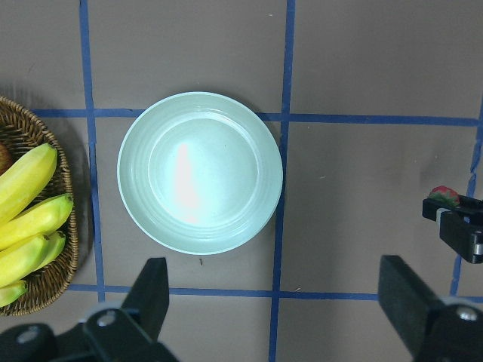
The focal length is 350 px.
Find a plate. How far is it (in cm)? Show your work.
Location: (200, 162)
Edge pixels: (117, 173), (281, 173)
Size in the image = 281 - 117 = 164 px
Physical size ≈ 19.5 cm
Distance = focal length · physical size / size in the image = 350 · 19.5 / 164 = 41.6 cm
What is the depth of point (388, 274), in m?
0.14
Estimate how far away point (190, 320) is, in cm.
48.6
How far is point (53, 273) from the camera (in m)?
0.45
